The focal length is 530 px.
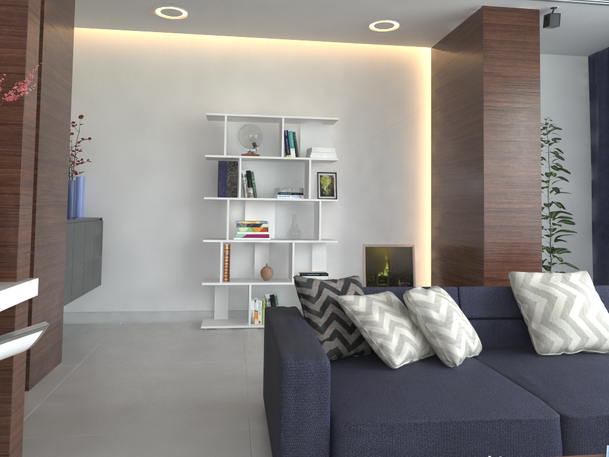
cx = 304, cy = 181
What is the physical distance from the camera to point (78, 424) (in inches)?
96.0

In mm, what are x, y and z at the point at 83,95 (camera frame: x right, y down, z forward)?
(-1951, -760, 4639)

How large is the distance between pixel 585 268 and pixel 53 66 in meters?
4.87

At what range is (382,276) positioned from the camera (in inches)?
192

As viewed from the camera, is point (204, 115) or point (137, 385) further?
point (204, 115)

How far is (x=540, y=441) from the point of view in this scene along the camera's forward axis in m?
1.84

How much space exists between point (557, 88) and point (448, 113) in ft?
4.58

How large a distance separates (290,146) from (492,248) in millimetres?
1875

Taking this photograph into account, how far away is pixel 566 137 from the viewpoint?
5100mm

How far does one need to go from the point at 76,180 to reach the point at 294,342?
10.5 feet

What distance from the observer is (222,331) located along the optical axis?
4333mm

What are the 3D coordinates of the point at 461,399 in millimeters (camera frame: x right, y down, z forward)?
(586, 811, 1956)

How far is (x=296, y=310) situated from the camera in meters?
2.64

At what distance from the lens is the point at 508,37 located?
13.0 ft

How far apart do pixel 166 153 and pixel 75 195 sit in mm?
828

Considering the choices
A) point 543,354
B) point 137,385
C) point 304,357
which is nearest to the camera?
point 304,357

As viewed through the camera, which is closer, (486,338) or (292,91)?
(486,338)

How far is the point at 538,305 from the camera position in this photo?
2639 millimetres

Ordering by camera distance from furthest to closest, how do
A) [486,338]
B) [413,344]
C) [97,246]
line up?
1. [97,246]
2. [486,338]
3. [413,344]

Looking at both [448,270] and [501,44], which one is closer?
[501,44]

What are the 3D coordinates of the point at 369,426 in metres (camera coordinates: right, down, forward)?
(0.22, 0.82, 1.77)

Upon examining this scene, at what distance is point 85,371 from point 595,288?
3019mm

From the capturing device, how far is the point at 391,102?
16.4ft
